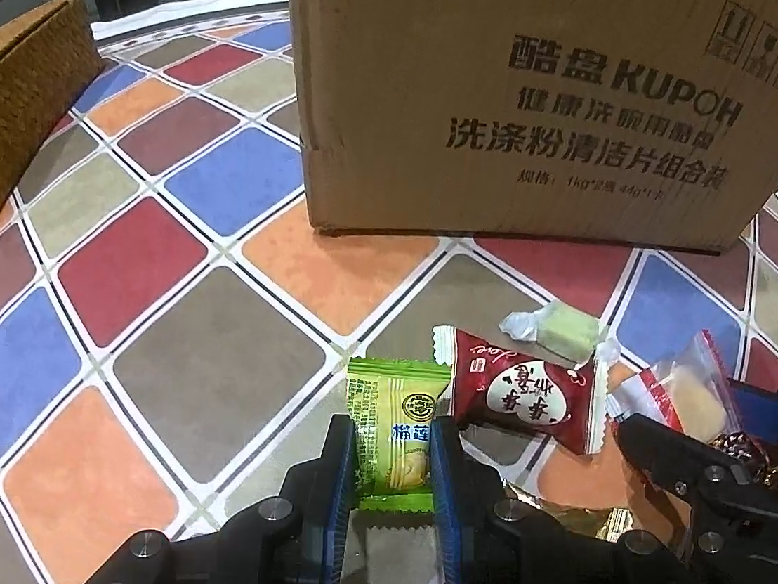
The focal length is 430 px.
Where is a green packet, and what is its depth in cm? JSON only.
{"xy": [390, 398], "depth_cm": 12.0}
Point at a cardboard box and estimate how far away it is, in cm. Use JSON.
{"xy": [523, 52], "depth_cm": 11.1}
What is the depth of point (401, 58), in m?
0.114
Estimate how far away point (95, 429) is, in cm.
13.4
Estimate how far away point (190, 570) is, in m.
0.064
